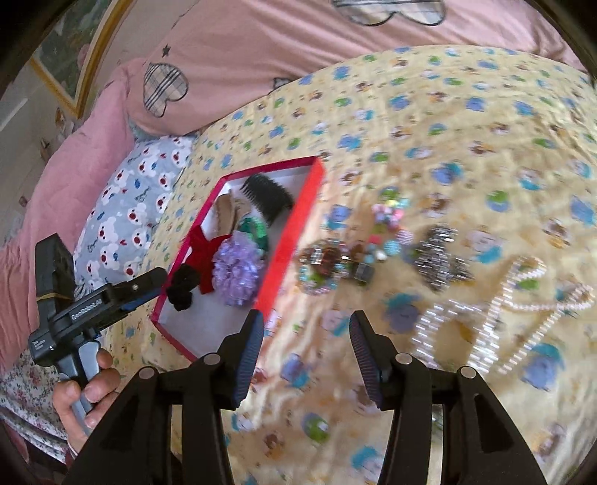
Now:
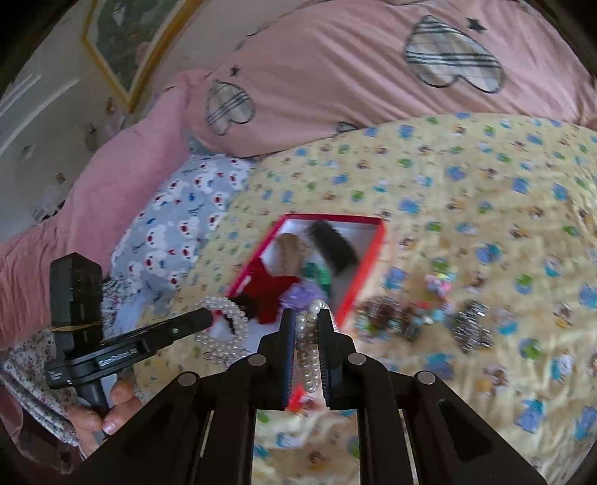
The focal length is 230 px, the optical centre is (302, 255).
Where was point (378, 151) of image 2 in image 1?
[314, 96]
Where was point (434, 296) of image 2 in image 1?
[385, 227]
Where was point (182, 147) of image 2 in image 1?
[126, 138]
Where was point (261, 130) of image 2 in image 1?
[197, 102]
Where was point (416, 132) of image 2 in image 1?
[353, 71]
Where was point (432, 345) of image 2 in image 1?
[391, 286]
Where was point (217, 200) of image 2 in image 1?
[163, 181]
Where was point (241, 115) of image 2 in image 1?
[176, 92]
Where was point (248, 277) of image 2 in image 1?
[190, 248]
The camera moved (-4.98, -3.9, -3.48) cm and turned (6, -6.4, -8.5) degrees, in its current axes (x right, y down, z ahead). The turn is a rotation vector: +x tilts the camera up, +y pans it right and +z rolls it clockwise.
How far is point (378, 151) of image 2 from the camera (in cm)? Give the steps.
Match in image 1: (314, 96)
Lens distortion: too large to triangulate
Estimated depth: about 41.4 cm
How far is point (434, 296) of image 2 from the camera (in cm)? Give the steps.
Match in image 1: (385, 227)
Lens distortion: too large to triangulate
Estimated depth: about 23.0 cm
